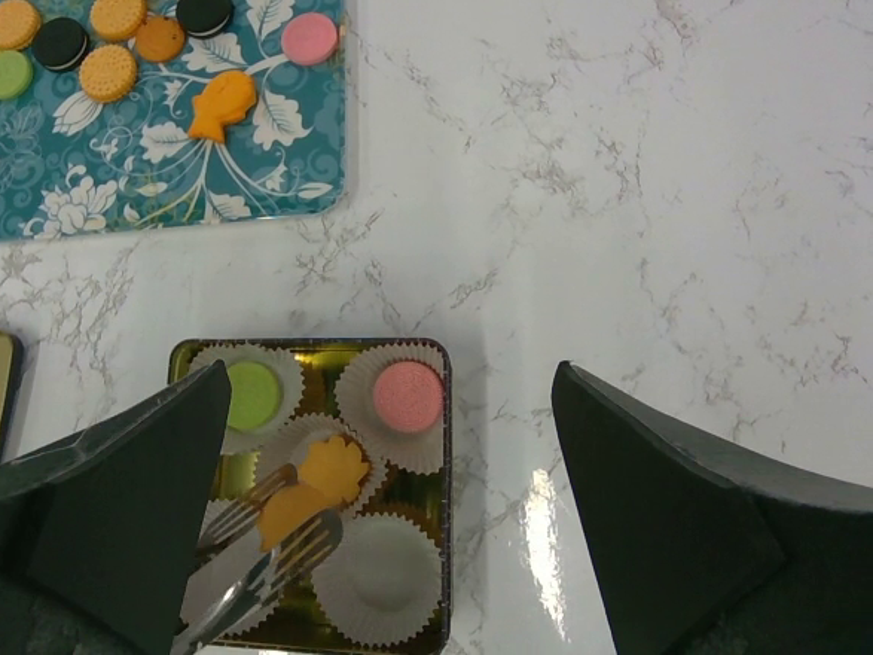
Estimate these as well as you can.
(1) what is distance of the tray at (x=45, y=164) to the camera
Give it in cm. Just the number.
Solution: 46.1
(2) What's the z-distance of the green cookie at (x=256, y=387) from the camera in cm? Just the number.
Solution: 38.2
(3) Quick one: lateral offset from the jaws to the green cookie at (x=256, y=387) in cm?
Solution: left: 8.8
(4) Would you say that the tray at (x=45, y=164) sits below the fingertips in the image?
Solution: no
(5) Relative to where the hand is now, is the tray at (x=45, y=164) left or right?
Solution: left
